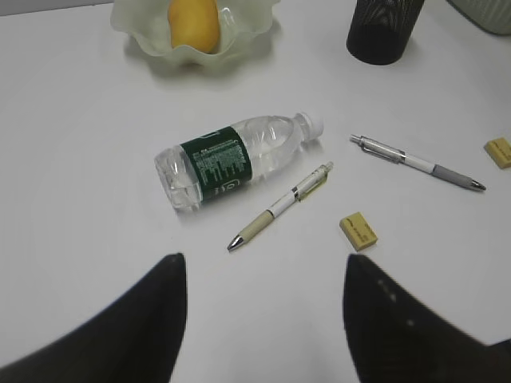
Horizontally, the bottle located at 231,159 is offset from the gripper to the left.
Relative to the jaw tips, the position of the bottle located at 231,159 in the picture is higher.
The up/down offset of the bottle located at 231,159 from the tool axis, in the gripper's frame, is 4 cm down.
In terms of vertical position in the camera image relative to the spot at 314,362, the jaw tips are further up.
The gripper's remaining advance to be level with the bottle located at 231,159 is 25 cm.
